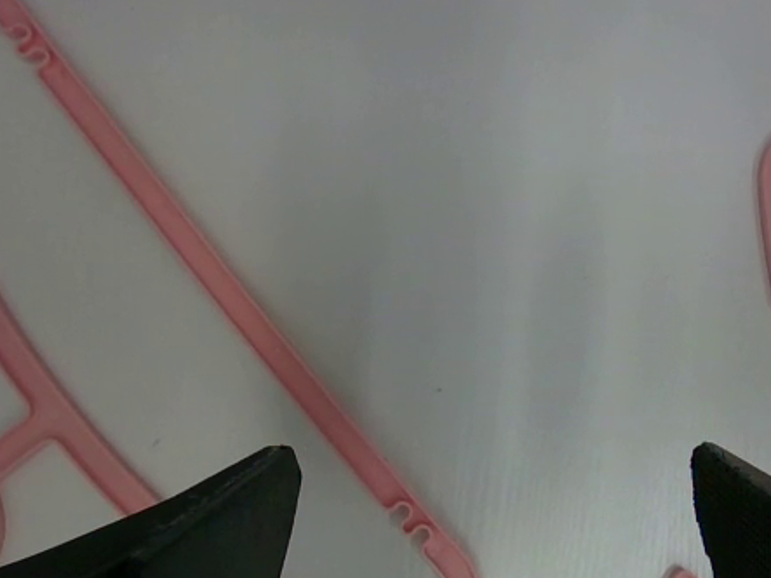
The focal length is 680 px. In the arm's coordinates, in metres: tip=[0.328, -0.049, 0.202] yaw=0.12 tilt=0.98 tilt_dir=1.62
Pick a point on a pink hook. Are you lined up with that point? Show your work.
Pink hook: at (54, 418)
Where the gripper would land, going straight down: (458, 454)
Offset right in the image: about -0.190 m
Offset up in the image: about 0.018 m
Image right, in the arm's axes = (cos(yaw), sin(yaw)) = (cos(0.12), sin(0.12)) = (0.993, 0.120)
Image up, in the arm's axes = (-sin(yaw), cos(yaw)) = (-0.120, 0.993)
Move = offset right * image right + offset up * image up = -0.190 * (0.993, 0.120) + 0.018 * (-0.120, 0.993) = (-0.191, -0.005) m
Goal = tip + move = (0.328, -0.049) + (-0.191, -0.005) = (0.137, -0.054) m
Distance to move = sqrt((-0.191)^2 + (-0.005)^2) = 0.191 m
Lined up (within 0.02 m)? 0.191 >= 0.02, so no
